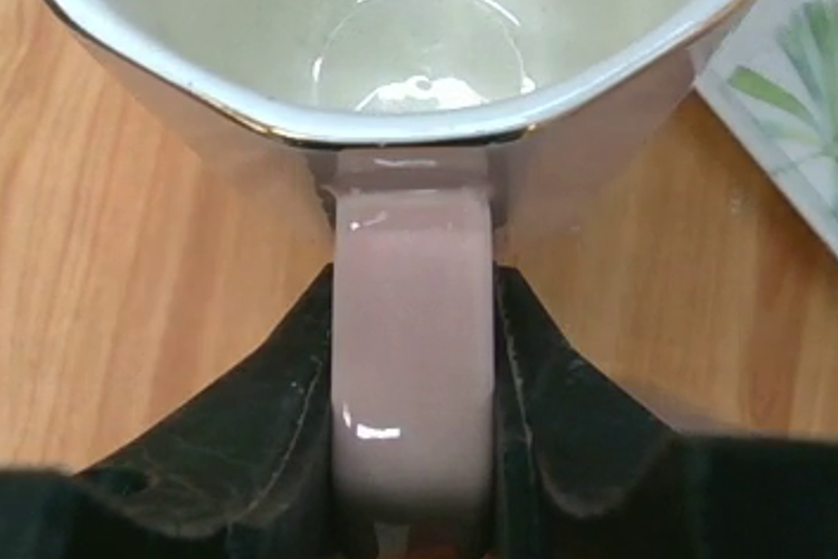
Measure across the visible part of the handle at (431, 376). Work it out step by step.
Actual size ≈ 1.7 cm
Endpoints: (332, 376), (493, 376)
Size in the image = 493 - 332 = 161 px
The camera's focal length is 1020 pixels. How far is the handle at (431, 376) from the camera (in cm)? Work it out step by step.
Distance = focal length * actual size / size in the image = 1020 * 1.7 / 161 = 10.8 cm
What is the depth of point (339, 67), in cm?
19.0
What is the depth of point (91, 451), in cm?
23.1
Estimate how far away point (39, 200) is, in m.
0.230
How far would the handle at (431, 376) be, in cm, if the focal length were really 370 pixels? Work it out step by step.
Distance = focal length * actual size / size in the image = 370 * 1.7 / 161 = 3.9 cm
